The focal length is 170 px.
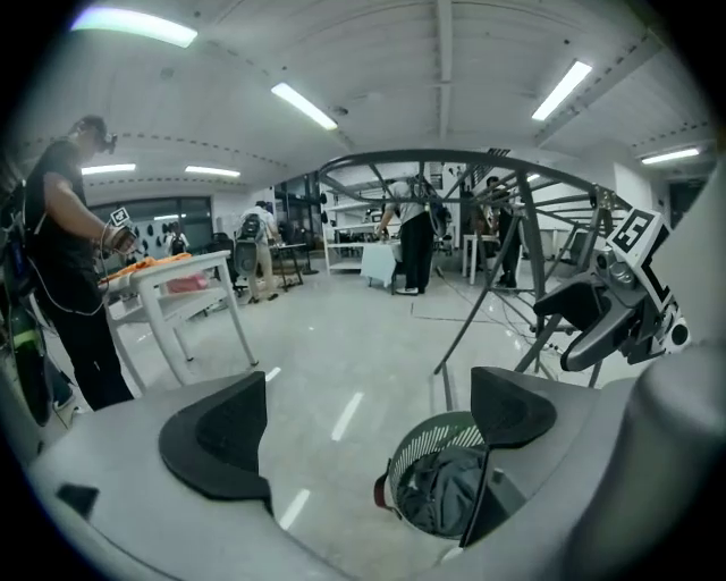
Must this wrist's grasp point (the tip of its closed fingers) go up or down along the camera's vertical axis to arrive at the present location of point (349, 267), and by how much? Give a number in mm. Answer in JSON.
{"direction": "up", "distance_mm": 528}

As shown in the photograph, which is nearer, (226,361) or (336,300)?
(226,361)

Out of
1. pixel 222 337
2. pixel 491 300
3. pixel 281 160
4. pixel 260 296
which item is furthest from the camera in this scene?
pixel 281 160

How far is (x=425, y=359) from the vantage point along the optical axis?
1.035m

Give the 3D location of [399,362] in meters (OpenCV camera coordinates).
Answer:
(0.201, 0.459, 1.025)

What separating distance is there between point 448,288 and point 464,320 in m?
0.979

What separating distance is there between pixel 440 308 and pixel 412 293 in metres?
0.487

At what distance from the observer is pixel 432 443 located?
1.371ft

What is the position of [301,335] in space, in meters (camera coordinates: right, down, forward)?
(-0.576, 0.393, 1.400)

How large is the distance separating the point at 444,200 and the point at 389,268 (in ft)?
4.931

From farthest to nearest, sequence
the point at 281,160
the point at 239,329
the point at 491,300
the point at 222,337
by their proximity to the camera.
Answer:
the point at 281,160, the point at 491,300, the point at 222,337, the point at 239,329

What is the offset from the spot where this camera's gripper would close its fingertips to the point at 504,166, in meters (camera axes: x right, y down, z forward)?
(0.240, -0.279, 0.111)

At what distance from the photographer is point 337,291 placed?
257.7 centimetres

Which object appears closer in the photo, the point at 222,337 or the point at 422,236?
the point at 222,337

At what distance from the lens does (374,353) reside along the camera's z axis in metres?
1.132

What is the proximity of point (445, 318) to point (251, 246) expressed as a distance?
2.465 metres

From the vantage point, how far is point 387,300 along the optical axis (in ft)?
6.831

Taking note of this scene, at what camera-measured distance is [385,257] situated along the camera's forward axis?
2156 mm

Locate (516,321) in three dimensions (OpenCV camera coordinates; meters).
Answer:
(1.407, 0.302, 1.311)

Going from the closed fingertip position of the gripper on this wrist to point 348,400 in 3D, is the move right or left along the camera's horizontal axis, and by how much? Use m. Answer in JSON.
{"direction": "left", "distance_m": 0.104}

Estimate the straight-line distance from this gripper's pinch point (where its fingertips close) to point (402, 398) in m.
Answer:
0.833

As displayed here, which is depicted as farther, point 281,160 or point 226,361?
point 281,160

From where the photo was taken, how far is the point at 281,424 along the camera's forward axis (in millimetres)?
618

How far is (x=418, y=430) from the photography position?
37.6 centimetres

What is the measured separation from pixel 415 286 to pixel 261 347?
5.938ft

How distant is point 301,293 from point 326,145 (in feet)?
10.317

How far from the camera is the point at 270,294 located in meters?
2.494
